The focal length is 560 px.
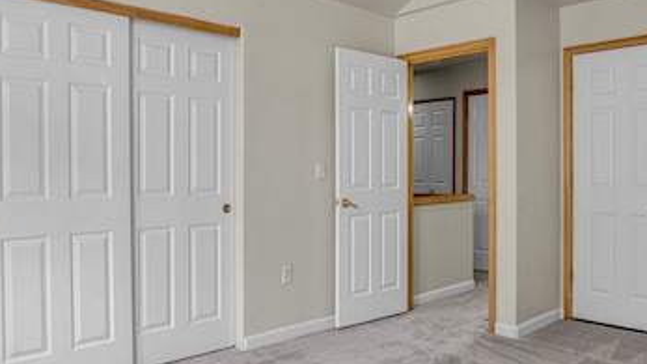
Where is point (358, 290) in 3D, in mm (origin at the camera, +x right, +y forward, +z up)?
(268, 4299, -813)

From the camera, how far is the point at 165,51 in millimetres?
3403

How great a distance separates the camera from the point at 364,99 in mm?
4301

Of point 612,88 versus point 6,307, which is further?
point 612,88

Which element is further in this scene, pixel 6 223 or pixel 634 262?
pixel 634 262

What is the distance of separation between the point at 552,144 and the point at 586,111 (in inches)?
14.1

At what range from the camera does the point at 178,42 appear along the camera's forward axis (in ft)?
11.3

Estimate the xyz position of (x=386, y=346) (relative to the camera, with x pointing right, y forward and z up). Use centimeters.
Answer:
(42, 379, -109)

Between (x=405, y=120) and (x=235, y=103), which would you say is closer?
(x=235, y=103)

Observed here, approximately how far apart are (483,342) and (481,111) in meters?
3.35

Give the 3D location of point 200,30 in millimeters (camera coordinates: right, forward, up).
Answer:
(-777, 3537, 956)

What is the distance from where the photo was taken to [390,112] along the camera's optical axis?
14.8 feet

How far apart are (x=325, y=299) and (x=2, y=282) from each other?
7.08 feet

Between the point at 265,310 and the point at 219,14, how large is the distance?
1977 mm

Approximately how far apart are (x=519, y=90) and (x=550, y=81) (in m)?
0.53

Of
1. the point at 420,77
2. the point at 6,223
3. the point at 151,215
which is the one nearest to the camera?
the point at 6,223

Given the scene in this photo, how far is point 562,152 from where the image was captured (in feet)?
14.6

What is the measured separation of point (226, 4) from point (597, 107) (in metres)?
2.86

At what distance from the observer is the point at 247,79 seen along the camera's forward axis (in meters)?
3.71

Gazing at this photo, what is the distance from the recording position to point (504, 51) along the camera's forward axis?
13.1 ft

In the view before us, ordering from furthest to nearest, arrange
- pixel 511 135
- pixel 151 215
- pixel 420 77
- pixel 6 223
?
pixel 420 77, pixel 511 135, pixel 151 215, pixel 6 223

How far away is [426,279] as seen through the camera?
5.03 meters

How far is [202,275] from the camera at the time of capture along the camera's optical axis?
3.61m
